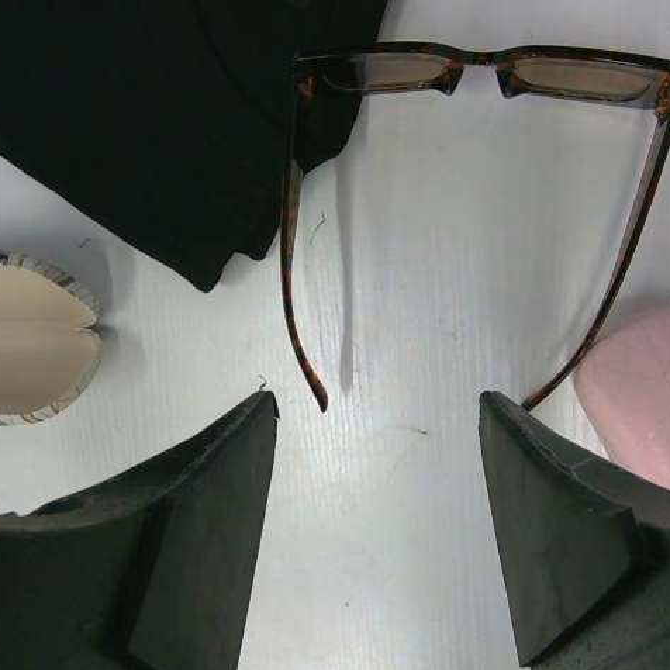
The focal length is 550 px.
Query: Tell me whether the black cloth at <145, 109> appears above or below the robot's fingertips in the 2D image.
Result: above
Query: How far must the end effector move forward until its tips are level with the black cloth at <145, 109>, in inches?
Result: 6.5 in
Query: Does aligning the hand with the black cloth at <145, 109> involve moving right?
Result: no
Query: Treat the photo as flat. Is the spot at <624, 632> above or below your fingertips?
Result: below
